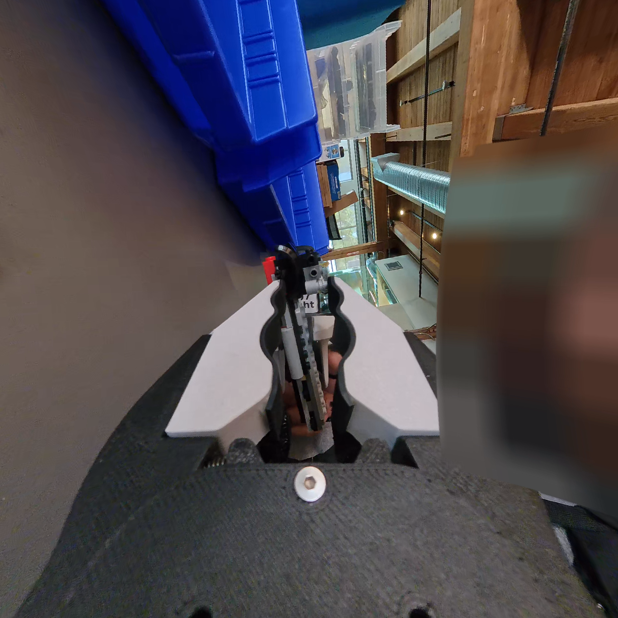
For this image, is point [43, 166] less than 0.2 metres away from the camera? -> Yep.
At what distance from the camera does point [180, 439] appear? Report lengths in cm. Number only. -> 6.2
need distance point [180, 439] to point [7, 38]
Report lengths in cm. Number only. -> 14.0
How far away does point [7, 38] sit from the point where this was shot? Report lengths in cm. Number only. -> 8.5
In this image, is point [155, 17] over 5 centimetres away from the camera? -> Yep.
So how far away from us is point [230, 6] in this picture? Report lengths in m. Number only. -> 0.226
